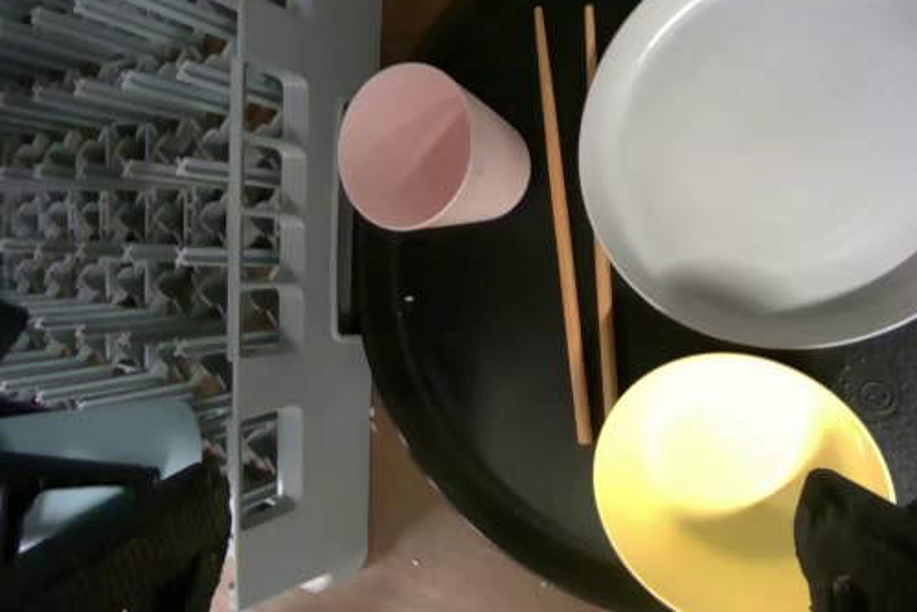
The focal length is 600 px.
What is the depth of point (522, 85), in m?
0.339
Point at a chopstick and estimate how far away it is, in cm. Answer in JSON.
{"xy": [581, 410], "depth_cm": 32.4}
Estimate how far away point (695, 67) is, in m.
0.294
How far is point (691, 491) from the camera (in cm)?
29.7
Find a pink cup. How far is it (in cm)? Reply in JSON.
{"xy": [434, 160], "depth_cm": 29.8}
